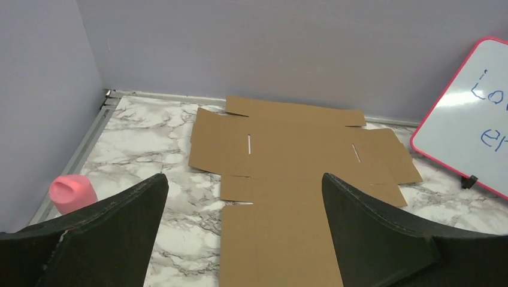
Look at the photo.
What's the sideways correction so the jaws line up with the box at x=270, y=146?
41 mm right

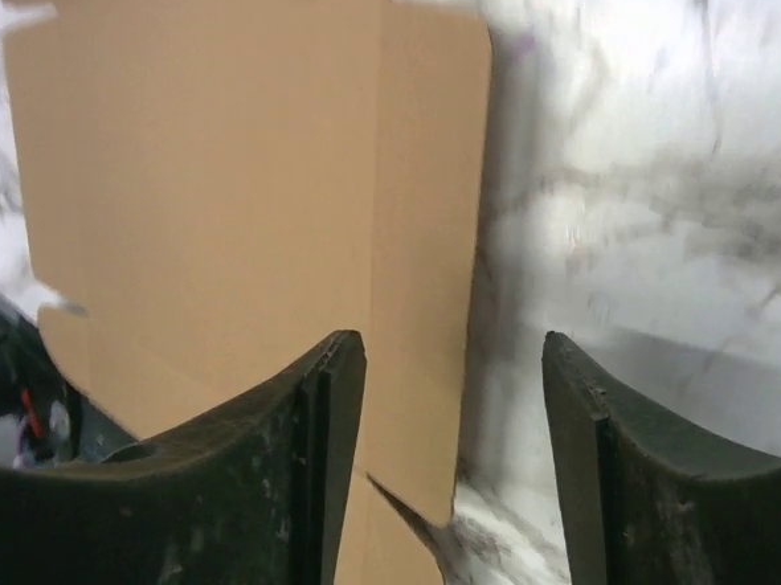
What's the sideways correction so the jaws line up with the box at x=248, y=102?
86 mm left

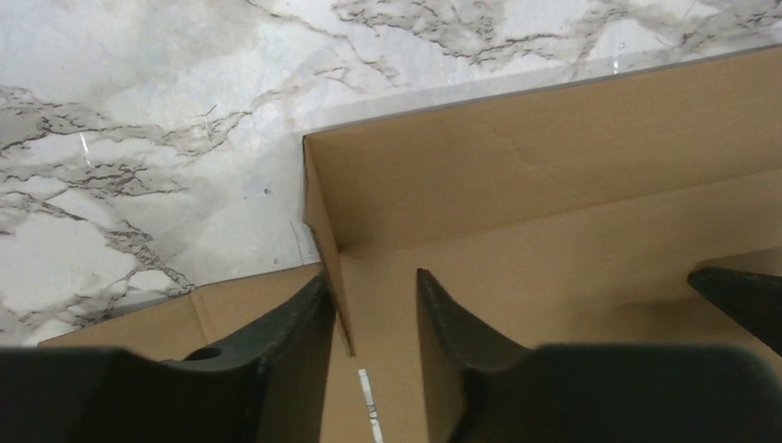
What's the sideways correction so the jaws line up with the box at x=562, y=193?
85 mm right

